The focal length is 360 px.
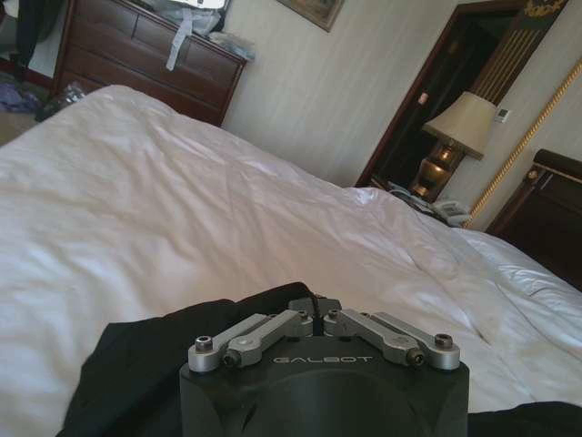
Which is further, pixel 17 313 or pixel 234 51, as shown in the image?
pixel 234 51

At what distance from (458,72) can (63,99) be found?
3.323 metres

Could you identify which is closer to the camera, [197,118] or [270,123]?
[197,118]

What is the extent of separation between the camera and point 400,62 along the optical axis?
3.374 meters

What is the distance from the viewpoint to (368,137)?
3.653 m

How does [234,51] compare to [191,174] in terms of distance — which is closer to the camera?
[191,174]

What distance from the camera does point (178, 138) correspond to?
1.101 m

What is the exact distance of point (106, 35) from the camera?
7.905 feet

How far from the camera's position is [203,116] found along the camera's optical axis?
276.3cm

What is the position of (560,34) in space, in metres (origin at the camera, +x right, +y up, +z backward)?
(1.643, 1.161, -2.184)

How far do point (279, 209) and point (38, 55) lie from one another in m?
2.821

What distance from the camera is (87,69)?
2474 mm

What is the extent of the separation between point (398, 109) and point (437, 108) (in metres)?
0.367

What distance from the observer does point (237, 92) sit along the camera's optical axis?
3.197m

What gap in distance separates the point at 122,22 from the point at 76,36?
1.051ft

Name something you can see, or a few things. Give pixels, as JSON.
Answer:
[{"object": "black fabric", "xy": [136, 364]}]

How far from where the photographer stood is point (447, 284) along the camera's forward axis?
99.7 centimetres

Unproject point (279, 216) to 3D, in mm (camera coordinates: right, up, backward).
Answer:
(-34, 18, -917)
